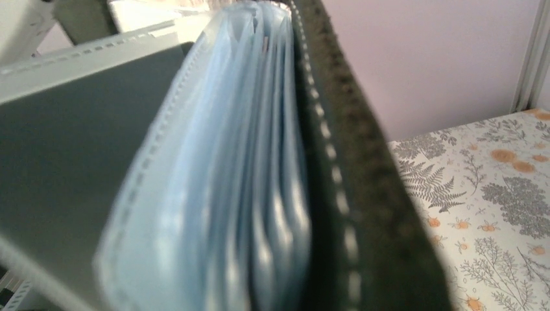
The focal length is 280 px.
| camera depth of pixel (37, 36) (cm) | 25.0 |
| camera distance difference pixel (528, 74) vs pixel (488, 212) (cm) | 13.9 |
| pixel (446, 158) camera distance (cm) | 58.3 |
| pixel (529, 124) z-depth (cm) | 59.0 |
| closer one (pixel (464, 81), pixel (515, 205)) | pixel (515, 205) |
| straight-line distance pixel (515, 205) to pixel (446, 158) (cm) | 15.1 |
